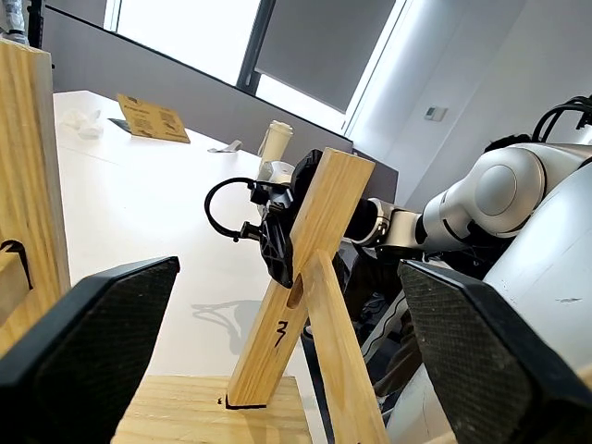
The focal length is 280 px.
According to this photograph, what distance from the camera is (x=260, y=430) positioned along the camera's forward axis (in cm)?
22.8

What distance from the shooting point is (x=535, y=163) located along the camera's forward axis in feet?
0.735

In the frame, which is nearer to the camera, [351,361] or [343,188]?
[351,361]

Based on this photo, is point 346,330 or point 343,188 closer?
point 346,330

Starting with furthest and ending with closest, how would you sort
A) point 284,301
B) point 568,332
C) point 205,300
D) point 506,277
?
point 205,300 > point 284,301 > point 506,277 > point 568,332

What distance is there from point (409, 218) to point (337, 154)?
0.208m

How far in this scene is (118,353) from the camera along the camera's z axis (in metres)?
0.067

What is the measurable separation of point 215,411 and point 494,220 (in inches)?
11.54

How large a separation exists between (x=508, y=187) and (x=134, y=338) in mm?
283

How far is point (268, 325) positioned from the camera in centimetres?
20.6

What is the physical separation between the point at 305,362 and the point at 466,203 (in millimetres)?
256

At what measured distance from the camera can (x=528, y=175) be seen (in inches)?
8.88

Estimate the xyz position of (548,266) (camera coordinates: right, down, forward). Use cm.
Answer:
(11.9, 1.2, 13.3)

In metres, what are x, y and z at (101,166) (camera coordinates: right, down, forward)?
(-0.402, -0.155, 0.584)

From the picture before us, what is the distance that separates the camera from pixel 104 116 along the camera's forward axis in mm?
887

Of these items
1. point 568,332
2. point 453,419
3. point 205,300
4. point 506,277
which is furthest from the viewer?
point 205,300

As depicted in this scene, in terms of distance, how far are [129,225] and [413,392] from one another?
0.453m

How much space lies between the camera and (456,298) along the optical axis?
6.8cm

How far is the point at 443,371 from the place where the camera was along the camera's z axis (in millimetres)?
73

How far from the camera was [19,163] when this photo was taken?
126mm

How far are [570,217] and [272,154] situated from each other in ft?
3.130

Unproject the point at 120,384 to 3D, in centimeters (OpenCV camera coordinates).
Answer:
(-4.3, 3.5, 6.9)

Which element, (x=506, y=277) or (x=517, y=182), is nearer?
(x=506, y=277)
